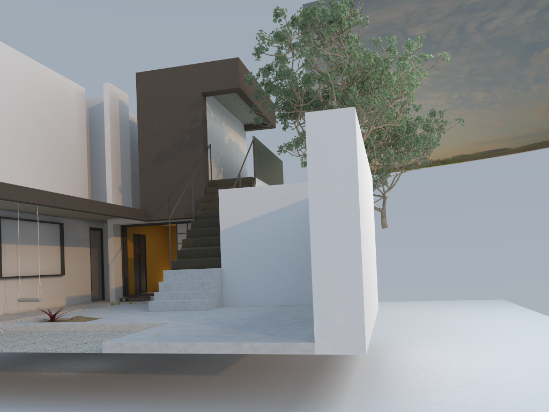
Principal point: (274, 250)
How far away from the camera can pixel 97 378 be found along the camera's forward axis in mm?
6747

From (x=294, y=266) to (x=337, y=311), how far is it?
4.23 meters

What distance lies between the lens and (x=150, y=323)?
6.79 metres

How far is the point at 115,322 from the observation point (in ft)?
23.2

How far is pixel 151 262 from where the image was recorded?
14343 mm

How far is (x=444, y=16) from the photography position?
67.3 feet

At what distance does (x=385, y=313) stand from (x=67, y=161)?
9450mm

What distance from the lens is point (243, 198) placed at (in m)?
9.00

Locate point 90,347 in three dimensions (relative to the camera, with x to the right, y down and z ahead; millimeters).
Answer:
(-2154, 1129, 5536)

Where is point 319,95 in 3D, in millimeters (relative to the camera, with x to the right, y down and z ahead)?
(962, -3328, 10168)

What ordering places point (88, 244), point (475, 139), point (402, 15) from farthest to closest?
point (402, 15)
point (475, 139)
point (88, 244)

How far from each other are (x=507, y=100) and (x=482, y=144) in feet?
6.21

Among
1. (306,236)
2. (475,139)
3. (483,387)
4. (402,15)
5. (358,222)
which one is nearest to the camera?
(358,222)

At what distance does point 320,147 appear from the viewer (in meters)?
4.59

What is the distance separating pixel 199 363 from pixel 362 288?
3875 mm

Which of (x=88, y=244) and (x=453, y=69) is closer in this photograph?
(x=88, y=244)

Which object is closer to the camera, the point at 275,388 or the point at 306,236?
the point at 275,388

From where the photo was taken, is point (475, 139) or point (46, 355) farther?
point (475, 139)

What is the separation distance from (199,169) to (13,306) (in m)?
5.10

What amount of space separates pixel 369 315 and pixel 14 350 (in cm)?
413

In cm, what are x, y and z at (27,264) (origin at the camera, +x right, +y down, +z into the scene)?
(-549, 30, 1052)

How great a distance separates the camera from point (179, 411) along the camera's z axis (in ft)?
16.5

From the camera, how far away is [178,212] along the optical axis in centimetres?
1163
